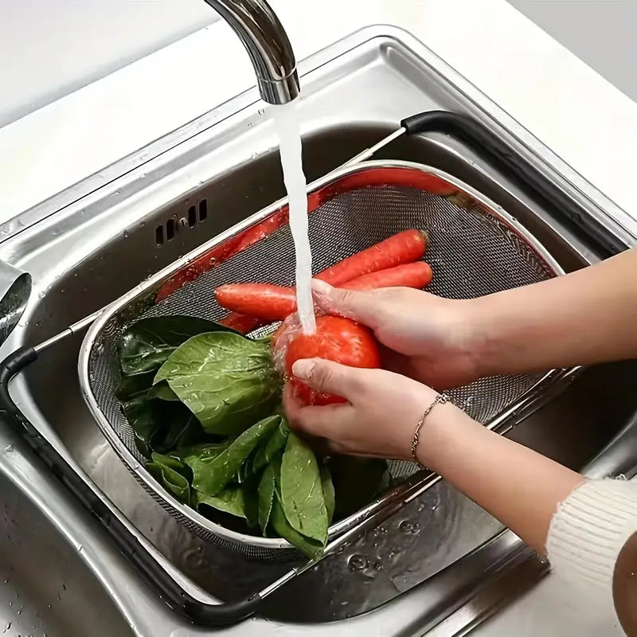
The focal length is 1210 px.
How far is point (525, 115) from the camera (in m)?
1.051
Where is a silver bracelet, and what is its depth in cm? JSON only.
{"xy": [421, 423], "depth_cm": 82.7}
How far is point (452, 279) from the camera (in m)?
1.039
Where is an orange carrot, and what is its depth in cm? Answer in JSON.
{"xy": [285, 298], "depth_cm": 98.2}
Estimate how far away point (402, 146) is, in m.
1.059
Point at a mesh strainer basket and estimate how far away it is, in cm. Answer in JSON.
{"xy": [334, 236], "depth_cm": 105.3}
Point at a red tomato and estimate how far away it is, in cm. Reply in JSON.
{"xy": [331, 349], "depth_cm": 89.8}
